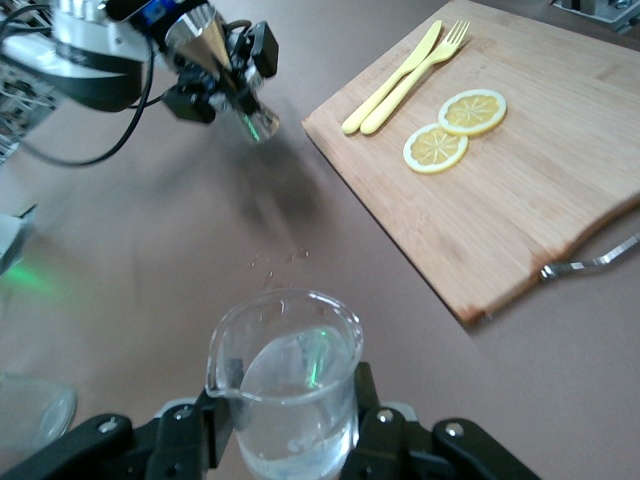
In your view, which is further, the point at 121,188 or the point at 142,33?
the point at 121,188

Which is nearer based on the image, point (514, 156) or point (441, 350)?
point (441, 350)

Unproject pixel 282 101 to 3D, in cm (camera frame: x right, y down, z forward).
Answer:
(-5.9, -20.6, 56.6)

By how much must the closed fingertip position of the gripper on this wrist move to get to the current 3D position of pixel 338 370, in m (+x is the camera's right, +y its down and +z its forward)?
(0.018, 0.000, 0.015)

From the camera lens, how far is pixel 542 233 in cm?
26.7

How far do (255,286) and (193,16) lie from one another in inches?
9.83

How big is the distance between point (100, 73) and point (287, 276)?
0.849 feet

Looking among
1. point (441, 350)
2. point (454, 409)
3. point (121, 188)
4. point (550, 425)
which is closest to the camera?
point (550, 425)

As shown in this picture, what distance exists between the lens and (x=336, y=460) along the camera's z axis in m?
0.149

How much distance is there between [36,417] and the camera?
42.0 centimetres

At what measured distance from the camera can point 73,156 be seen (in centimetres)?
94.1

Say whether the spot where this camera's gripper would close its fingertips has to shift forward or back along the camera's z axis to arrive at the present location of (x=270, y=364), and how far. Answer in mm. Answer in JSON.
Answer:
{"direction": "forward", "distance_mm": 22}

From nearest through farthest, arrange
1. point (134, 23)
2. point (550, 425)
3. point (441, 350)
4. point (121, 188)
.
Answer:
point (550, 425)
point (441, 350)
point (134, 23)
point (121, 188)

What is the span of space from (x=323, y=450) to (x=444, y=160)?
0.872ft

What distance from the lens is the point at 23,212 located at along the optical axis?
91.1 cm

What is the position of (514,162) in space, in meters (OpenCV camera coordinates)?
(0.152, -0.063, 0.305)

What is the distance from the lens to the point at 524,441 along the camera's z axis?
0.227 m

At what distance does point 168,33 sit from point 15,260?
712 mm

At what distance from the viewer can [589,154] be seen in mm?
278

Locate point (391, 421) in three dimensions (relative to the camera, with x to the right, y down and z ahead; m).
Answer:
(0.020, 0.053, 0.113)

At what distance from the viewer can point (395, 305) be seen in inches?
12.36

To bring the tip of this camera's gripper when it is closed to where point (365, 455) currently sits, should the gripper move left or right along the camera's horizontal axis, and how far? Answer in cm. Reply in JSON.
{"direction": "right", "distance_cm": 2.1}

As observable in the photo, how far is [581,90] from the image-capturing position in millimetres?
308

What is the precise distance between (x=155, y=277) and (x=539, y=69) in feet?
1.590

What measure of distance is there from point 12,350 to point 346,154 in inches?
23.70

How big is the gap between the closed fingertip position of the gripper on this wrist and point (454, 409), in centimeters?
14.3

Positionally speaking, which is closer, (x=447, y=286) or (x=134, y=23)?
(x=447, y=286)
